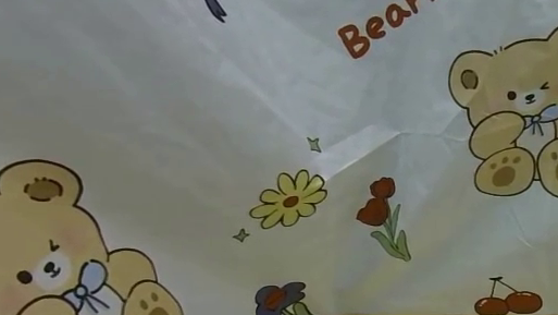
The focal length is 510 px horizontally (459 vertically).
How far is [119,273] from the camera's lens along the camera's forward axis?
1.619 feet

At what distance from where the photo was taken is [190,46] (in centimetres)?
45.3

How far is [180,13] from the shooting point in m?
0.44

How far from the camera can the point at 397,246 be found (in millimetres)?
675

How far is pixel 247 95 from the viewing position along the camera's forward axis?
19.59 inches

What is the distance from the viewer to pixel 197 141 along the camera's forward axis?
493 mm

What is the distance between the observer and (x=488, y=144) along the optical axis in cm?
55.7

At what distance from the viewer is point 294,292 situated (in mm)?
706

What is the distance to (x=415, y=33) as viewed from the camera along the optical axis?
578mm

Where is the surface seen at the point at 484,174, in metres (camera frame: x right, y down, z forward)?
(0.242, 0.018, 0.581)

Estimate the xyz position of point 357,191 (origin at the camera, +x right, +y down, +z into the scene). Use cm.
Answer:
(10.2, 4.9, 68.2)
